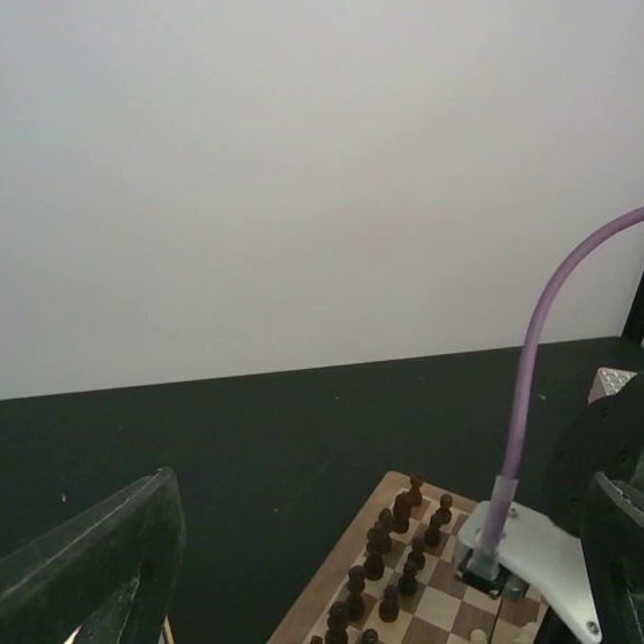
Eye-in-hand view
Input: Work out how far left or right the board at pixel (443, 611) is from the claw. Give it in inches.
Output: 1.8 in right.
Input: find the forward offset of the board at pixel (443, 611) from the fingertips along the tool axis
Give it in inches.
Output: Roughly 7.9 in.
